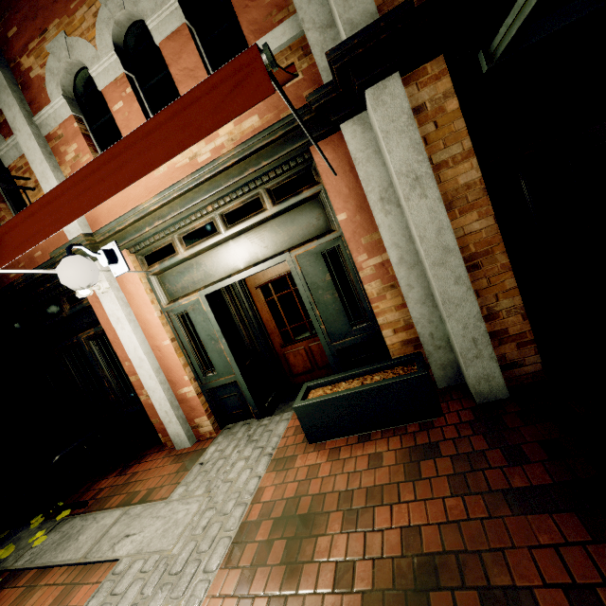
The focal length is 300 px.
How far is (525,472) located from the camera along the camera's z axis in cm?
213

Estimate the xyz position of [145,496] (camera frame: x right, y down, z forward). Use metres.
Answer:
(-2.01, 2.46, 3.86)

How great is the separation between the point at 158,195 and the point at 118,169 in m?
2.10

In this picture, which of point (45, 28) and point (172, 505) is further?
point (45, 28)

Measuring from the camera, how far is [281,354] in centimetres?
553

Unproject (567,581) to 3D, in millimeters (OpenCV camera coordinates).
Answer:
(1316, 1387, 1507)

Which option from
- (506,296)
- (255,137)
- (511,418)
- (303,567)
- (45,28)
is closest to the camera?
(303,567)

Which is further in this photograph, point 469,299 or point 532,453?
point 469,299

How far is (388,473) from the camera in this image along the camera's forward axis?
2.61 m

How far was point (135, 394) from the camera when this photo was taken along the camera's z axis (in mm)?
5316

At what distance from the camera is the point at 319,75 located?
3203 mm

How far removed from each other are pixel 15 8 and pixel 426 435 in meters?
7.04

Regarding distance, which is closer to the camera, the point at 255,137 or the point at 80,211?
the point at 80,211

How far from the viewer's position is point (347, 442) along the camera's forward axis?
323 centimetres

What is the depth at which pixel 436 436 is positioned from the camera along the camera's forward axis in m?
2.80

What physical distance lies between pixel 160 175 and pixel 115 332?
2512 mm

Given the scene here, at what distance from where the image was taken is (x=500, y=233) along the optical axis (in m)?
2.74

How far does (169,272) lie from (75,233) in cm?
136

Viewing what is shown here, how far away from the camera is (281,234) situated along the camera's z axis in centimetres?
392

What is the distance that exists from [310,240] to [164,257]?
86.1 inches

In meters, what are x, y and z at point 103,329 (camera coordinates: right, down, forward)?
(-3.28, 0.43, 4.99)

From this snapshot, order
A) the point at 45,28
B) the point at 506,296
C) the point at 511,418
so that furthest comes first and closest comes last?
the point at 45,28 → the point at 506,296 → the point at 511,418

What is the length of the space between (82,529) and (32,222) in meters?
3.72
